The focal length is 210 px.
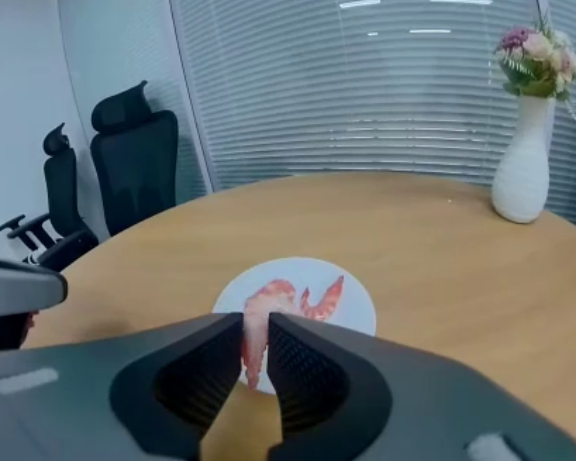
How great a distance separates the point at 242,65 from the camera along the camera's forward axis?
0.511 meters

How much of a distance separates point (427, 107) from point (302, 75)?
32.7cm

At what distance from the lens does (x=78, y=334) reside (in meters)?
0.169

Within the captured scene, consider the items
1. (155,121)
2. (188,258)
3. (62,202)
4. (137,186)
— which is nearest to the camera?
(188,258)

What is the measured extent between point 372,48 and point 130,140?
2.878 feet

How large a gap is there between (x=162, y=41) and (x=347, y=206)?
841 millimetres

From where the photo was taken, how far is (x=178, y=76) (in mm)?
561

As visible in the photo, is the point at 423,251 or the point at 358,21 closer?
the point at 423,251

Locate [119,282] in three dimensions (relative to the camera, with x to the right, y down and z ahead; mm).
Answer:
(-242, 83, 250)

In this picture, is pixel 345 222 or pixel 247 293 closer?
pixel 247 293

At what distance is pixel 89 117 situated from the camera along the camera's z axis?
2.815 ft

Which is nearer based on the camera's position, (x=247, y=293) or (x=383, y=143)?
(x=247, y=293)

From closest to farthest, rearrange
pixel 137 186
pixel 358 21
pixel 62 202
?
pixel 358 21 < pixel 137 186 < pixel 62 202

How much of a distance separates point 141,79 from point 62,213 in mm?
926

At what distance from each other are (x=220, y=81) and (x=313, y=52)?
1.015ft

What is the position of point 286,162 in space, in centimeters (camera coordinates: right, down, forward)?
(-0.1, -21.1, 64.4)

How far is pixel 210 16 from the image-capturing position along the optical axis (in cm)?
43.6

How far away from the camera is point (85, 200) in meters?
1.139

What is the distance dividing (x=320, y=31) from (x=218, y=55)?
321 millimetres

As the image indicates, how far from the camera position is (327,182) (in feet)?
1.663

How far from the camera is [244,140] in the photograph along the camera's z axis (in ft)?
2.137

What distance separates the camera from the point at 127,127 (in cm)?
64.1

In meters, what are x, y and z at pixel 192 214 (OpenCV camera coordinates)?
(-0.205, -0.031, 0.425)
